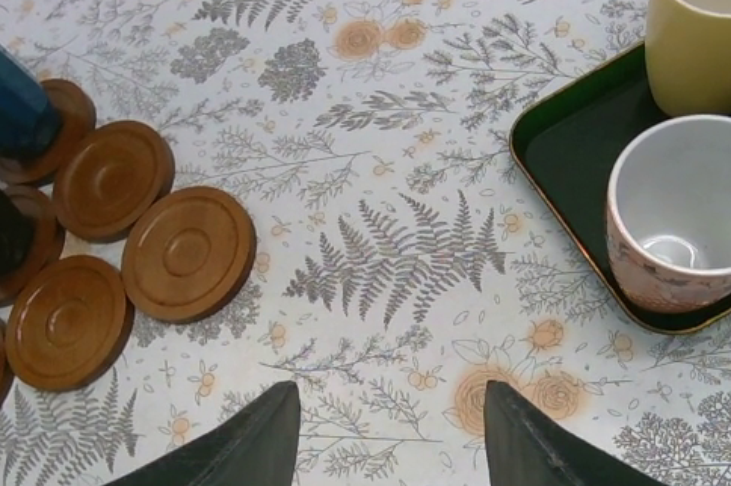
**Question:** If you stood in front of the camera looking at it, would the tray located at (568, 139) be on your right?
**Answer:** no

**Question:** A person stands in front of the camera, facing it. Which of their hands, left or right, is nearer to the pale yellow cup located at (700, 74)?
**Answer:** left

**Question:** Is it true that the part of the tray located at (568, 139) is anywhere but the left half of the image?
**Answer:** yes

